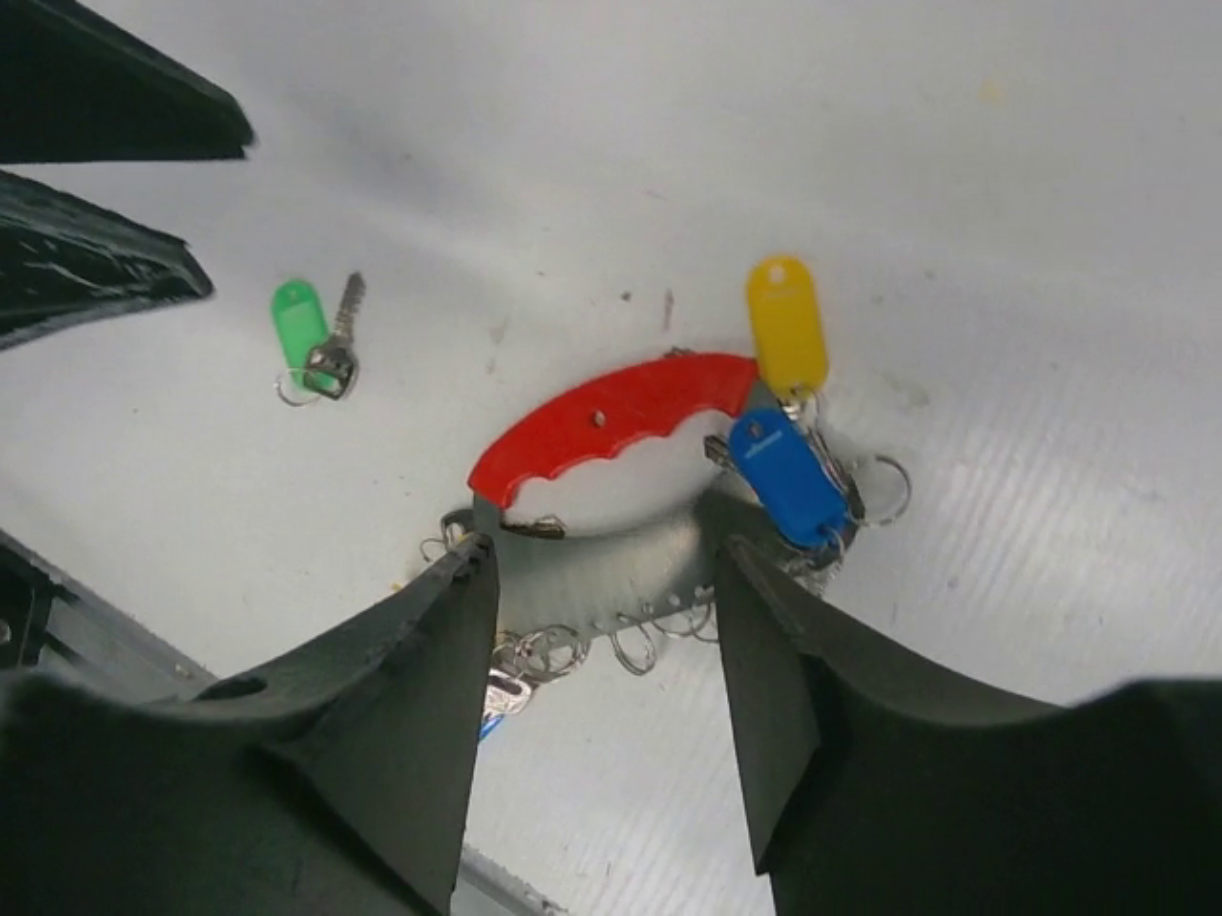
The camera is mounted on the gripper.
Q: Looking at the picture, what's the actual width of the blue key at x=774, y=458 (metres)?
A: 0.02 m
Q: Tell me if the yellow-capped key at x=783, y=300 is wider than 0.042 m.
A: nope
Q: Tell me the actual length of the yellow-capped key at x=783, y=300. [metres]
A: 0.05 m
Q: How far is the blue key at x=774, y=458 from where the picture was taken (metres)?
A: 0.24 m
